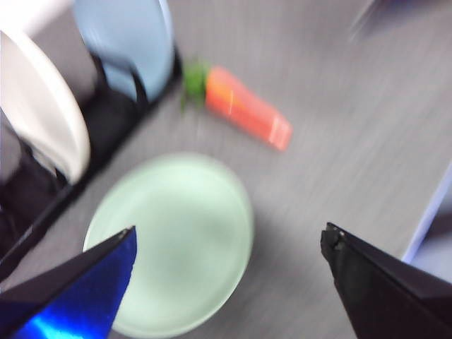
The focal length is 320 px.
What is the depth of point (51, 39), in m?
0.640
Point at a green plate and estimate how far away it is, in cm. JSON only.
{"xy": [187, 206], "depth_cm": 41.0}
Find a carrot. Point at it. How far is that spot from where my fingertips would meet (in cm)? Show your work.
Where the fingertips would meet: pixel (231, 234), depth ≈ 13.3 cm
Carrot: pixel (212, 87), depth ≈ 45.0 cm
Ahead = object depth - fingertip depth = 45.0 - 13.3 = 31.7 cm
Right of the fingertips ≈ -2.6 cm
Down from the fingertips ≈ -14.2 cm
Total distance = sqrt(ahead^2 + right^2 + down^2) = sqrt(31.7^2 + (-2.6)^2 + (-14.2)^2) = 34.8 cm
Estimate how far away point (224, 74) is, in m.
0.512
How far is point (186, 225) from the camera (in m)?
0.398
